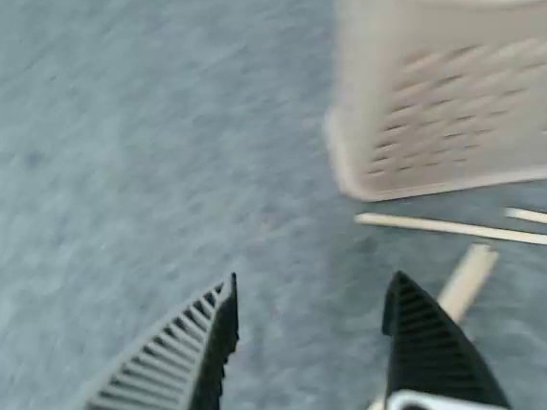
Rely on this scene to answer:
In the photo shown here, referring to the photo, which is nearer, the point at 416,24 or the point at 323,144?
the point at 416,24

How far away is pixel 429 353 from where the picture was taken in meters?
0.09

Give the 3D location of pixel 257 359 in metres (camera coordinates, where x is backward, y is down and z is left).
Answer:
(-0.242, 0.087, 0.009)

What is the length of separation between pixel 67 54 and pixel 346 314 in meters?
0.28

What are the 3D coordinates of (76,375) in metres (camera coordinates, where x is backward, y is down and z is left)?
(-0.249, 0.098, 0.113)

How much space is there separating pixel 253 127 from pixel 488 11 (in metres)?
0.17

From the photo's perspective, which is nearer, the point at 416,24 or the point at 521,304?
the point at 416,24

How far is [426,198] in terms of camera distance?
252 mm

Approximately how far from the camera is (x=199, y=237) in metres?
0.27

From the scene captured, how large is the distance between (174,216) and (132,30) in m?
0.16

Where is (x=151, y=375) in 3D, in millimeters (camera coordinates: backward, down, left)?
(-86, 34, 24)

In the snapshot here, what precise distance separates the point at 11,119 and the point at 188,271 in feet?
0.61

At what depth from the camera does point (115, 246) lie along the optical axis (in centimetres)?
27.7

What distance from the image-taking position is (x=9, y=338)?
26.2 cm

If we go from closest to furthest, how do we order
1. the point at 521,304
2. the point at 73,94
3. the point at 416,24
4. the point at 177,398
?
the point at 177,398 → the point at 416,24 → the point at 521,304 → the point at 73,94

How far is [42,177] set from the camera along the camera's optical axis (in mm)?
303

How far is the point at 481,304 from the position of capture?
231mm

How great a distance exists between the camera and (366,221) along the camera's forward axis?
0.850ft

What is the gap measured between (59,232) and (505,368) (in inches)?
10.84

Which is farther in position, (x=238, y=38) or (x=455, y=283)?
(x=238, y=38)

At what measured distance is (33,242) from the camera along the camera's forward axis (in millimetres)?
283

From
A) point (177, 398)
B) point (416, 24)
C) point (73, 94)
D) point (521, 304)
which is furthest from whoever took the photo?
point (73, 94)

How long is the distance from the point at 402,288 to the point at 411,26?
3.78 inches
